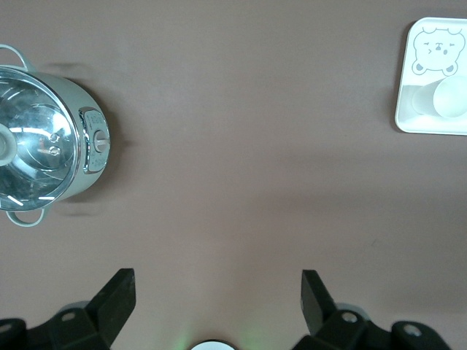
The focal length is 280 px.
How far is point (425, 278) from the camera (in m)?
0.667
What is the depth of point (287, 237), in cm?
64.6
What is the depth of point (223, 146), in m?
0.605
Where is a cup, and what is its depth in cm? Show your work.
Location: (443, 98)
Edge pixels: (439, 80), (439, 116)
Size in the image = 116 - 80 = 36 px
Real size ≈ 6.3 cm
Depth = focal length × real size / size in the image = 280 × 6.3 / 36 = 49.0 cm
